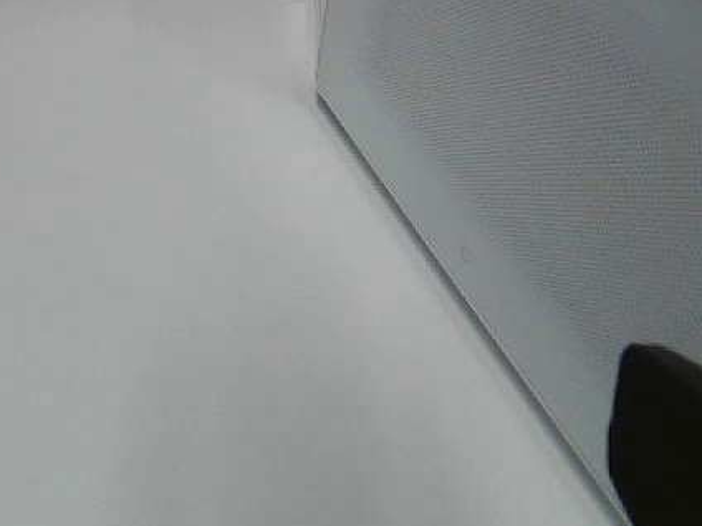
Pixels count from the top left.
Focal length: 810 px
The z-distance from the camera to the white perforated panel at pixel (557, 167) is 35.1cm.
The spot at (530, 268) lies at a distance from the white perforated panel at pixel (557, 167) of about 5.8cm.
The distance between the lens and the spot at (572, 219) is 35.3cm.
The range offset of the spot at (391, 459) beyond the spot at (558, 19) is 6.8cm.
